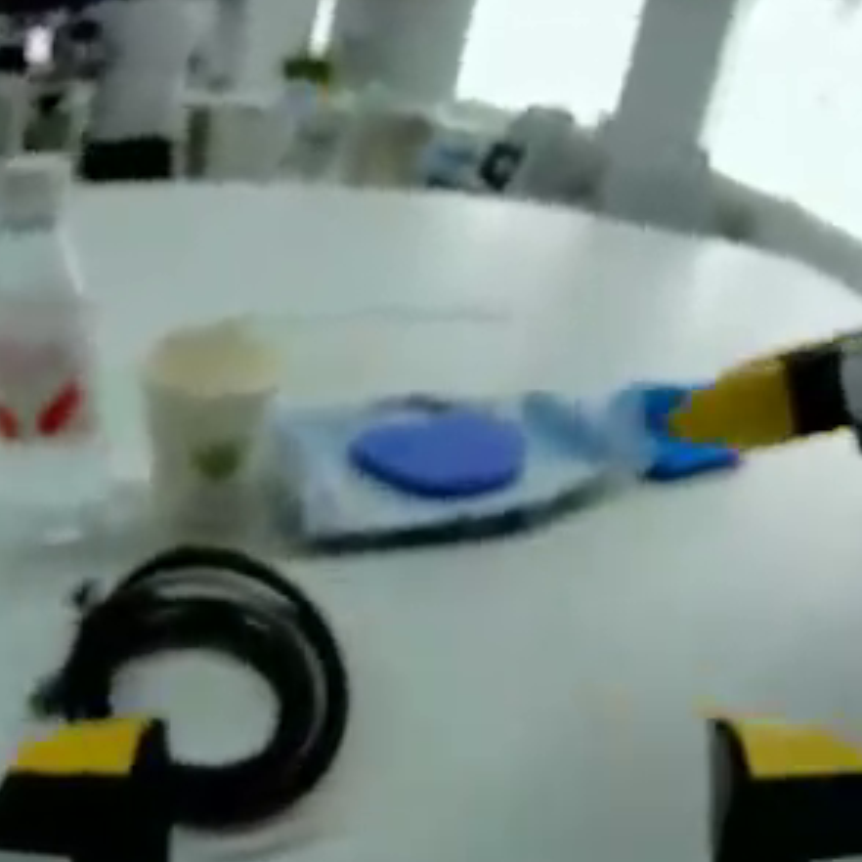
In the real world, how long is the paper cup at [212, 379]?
Roughly 9.9 centimeters at its longest.

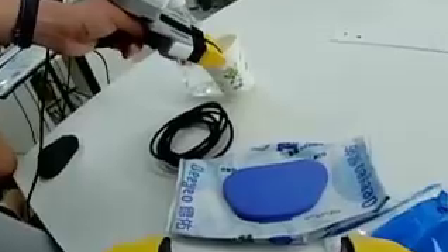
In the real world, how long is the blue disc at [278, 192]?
Roughly 10.0 centimeters at its longest.

